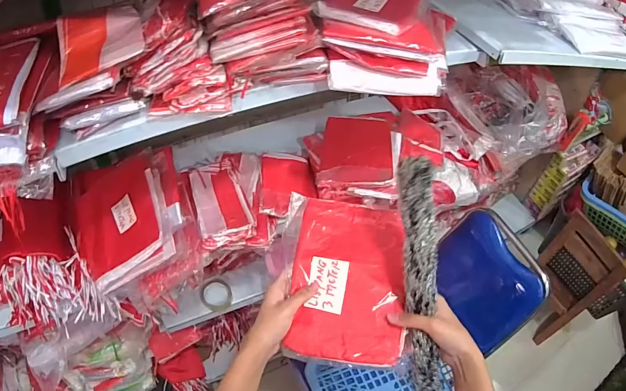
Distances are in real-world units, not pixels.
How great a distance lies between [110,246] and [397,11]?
0.722 metres

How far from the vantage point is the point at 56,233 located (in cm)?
71.5

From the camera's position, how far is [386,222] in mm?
578

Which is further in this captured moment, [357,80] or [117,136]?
[357,80]

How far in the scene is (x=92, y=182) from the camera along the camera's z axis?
852 millimetres

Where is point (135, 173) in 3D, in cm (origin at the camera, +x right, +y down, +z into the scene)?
(-40.4, -4.9, 81.0)

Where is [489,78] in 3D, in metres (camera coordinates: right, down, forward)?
(0.637, -0.430, 1.256)

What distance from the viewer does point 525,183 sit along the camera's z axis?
69.46 inches

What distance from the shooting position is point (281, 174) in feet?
2.981

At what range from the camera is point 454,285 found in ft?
4.574

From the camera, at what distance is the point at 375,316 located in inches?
19.13

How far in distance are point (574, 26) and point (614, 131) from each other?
1.189 m

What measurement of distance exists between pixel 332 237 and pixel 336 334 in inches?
5.64

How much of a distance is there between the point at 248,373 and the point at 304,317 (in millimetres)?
109

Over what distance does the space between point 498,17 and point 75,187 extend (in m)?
1.239

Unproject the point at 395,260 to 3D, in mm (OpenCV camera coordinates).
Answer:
(115, 93, 532)

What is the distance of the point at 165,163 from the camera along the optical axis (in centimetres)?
82.1

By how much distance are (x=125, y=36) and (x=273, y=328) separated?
0.445m

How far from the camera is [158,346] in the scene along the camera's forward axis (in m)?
1.129
